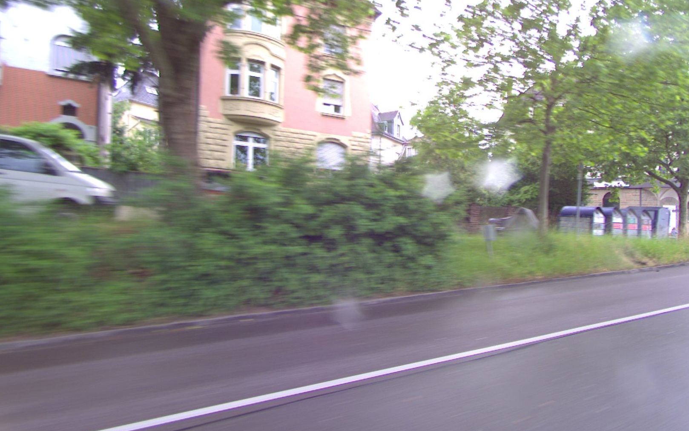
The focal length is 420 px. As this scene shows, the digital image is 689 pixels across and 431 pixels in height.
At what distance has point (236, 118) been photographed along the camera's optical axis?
20.9 m

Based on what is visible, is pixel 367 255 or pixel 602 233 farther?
pixel 602 233

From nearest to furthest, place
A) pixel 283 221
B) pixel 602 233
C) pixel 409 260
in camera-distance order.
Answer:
pixel 283 221, pixel 409 260, pixel 602 233

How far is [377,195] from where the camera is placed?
8076 millimetres

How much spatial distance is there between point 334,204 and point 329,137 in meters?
16.5

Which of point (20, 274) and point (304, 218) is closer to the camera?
point (20, 274)

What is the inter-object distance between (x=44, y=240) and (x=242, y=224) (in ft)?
8.84

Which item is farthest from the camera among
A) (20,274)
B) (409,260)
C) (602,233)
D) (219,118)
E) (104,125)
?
(104,125)

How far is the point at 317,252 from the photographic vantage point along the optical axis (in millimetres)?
7574

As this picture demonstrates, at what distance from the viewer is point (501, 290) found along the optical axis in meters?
9.28

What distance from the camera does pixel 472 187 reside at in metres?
23.5

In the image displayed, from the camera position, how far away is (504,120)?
1111 cm

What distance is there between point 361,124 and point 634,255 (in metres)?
14.8

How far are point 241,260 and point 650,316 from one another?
6642 millimetres

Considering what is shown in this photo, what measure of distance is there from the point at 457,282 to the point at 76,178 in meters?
8.36

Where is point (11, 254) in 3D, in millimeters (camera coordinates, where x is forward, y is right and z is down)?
(5259, -4068, 453)

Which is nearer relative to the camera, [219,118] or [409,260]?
[409,260]

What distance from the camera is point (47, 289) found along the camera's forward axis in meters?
5.70

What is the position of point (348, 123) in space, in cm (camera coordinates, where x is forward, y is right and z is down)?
(2365, 20, -498)

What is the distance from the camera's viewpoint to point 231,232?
23.4 feet

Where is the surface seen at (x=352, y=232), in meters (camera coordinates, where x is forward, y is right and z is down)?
(8.24, 0.15, 0.32)

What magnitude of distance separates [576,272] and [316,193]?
26.5 ft

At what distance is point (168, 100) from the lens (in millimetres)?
8182
